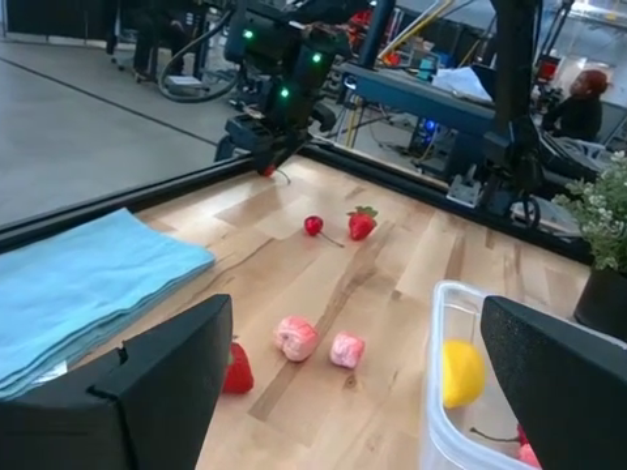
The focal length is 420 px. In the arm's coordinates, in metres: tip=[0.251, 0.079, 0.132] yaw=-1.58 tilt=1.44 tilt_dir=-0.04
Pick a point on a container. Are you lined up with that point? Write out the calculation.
Container: at (438, 380)
Going straight down, the gripper lands: below the picture
Error right in the picture: about 0.084 m
Error up in the picture: about 0.091 m
Picture right, in the arm's axes = (cos(yaw), sin(yaw)) = (cos(-1.58), sin(-1.58)) = (-0.009, -1.000)
Picture up, in the arm's axes = (-sin(yaw), cos(yaw)) = (1.000, -0.009)
Move = error right * picture right + error up * picture up = 0.084 * (-0.009, -1.000) + 0.091 * (1.000, -0.009) = (0.090, -0.085) m
Target = tip + move = (0.251, 0.079) + (0.090, -0.085) = (0.341, -0.006) m
Distance to move = sqrt(0.090^2 + (-0.085)^2) = 0.124 m
Lined up (within 0.02 m)? 0.124 >= 0.02, so no
